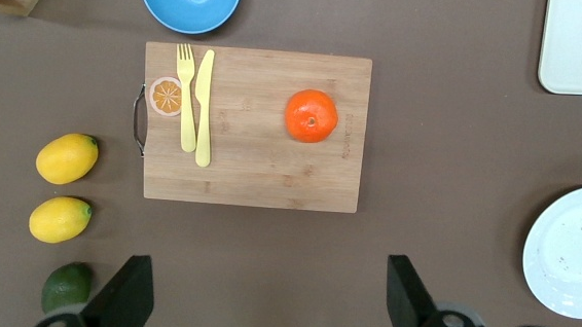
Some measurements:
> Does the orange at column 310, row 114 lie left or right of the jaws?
right
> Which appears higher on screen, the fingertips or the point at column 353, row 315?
the fingertips
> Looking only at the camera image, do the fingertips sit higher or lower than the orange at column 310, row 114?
lower
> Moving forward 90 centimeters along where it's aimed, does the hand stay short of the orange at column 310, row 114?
no
